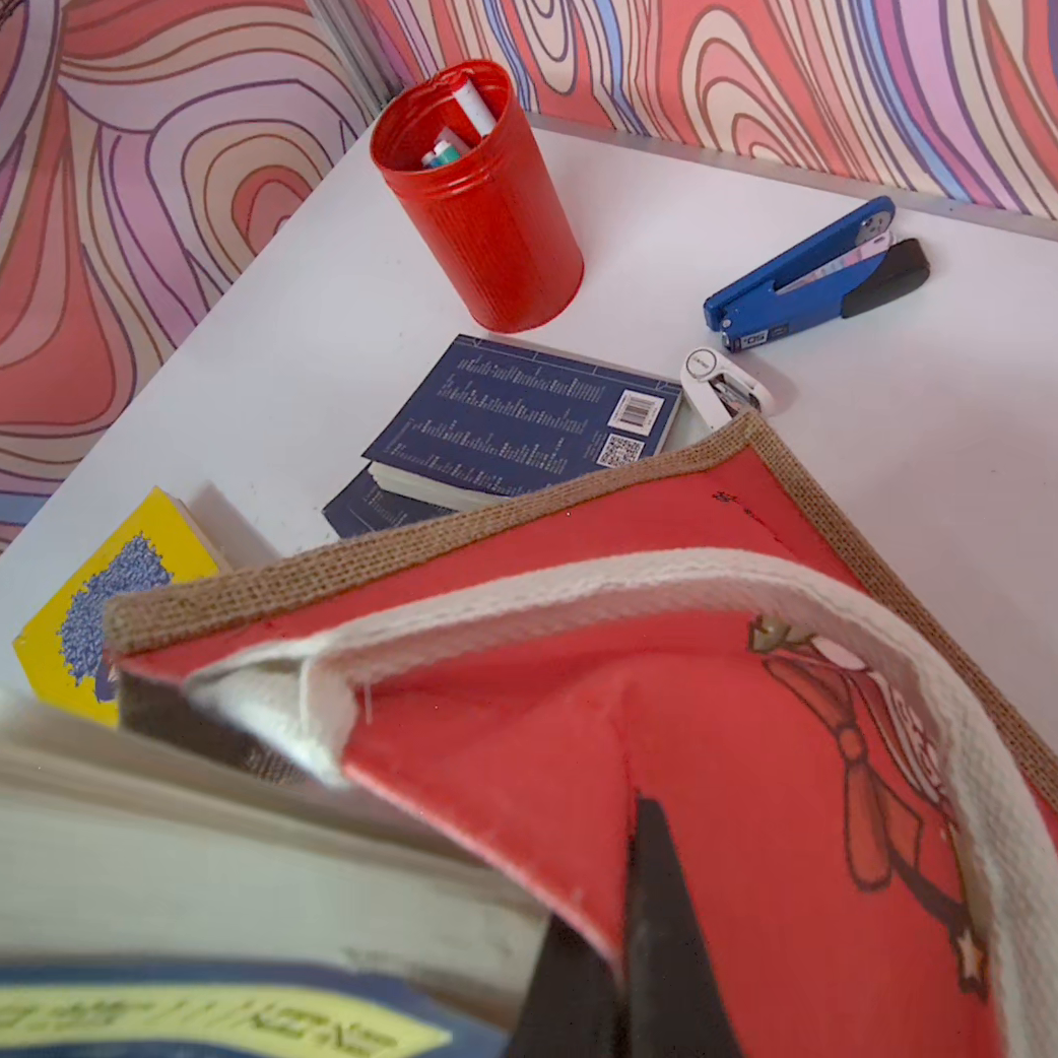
If I tell you to grab whichever is farther right in the image, which do you take, the red pen cup seen at (483, 205) or the yellow book seen at (151, 551)?
[A] the yellow book [B] the red pen cup

B

If a banner gradually covered the image from the bottom up, which of the yellow book seen at (151, 551) or the red pen cup seen at (483, 205) would be hidden first?
[A] the yellow book [B] the red pen cup

A

If you crop this photo a little at a time from the top edge, which of the yellow book seen at (151, 551) or the red pen cup seen at (483, 205) gets cut off first?
[A] the yellow book [B] the red pen cup

B

Looking at the front of a transparency of this image, is the red pen cup seen at (483, 205) on the left or right of the yellow book seen at (151, 551)?
[A] right [B] left

A

